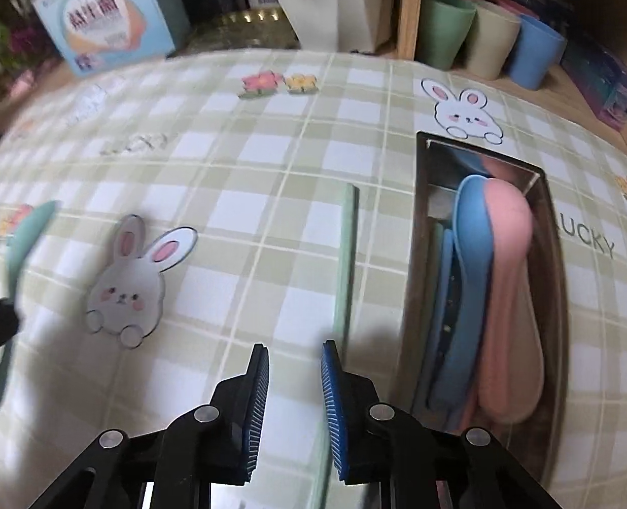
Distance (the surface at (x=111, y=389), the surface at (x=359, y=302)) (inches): 6
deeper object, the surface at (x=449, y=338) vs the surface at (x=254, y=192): surface at (x=254, y=192)
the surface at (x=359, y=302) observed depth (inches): 7
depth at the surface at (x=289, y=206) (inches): 8
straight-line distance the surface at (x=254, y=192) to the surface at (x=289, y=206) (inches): 1
